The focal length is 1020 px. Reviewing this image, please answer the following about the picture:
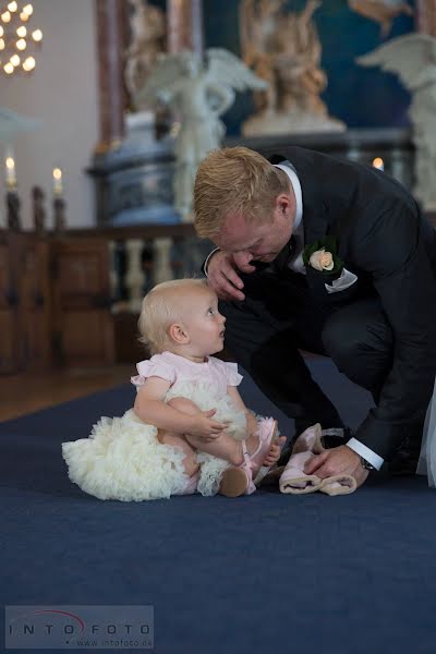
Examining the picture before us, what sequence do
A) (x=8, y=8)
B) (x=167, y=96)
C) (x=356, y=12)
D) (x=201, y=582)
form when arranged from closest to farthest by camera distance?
(x=201, y=582) < (x=8, y=8) < (x=167, y=96) < (x=356, y=12)

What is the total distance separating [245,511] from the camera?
7.39 feet

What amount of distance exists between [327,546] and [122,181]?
8858mm

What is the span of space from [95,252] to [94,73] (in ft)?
13.3

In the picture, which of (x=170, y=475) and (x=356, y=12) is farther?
(x=356, y=12)

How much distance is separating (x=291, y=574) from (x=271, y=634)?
0.30 meters

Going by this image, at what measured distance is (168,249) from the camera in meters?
7.94

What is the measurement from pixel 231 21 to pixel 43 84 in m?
2.15

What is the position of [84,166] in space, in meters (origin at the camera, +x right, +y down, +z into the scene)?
(-1.41, -1.70, 10.78)

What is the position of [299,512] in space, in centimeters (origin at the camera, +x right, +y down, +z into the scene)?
(18, 40, 222)

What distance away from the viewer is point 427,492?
2.44m

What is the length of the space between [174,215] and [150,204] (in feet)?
1.10

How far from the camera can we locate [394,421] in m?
2.38

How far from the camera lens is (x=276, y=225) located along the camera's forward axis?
231 cm

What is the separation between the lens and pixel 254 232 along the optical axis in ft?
7.51

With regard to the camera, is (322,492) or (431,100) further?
(431,100)

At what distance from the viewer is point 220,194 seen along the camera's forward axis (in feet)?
7.33

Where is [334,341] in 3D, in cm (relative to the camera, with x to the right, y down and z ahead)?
(30, 4, 260)

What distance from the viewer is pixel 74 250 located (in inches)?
288

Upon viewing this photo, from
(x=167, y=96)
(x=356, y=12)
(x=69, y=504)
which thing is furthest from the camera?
(x=356, y=12)

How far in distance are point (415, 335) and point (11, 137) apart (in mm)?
8477

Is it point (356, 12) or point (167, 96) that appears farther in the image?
point (356, 12)

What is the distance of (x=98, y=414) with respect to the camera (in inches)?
168
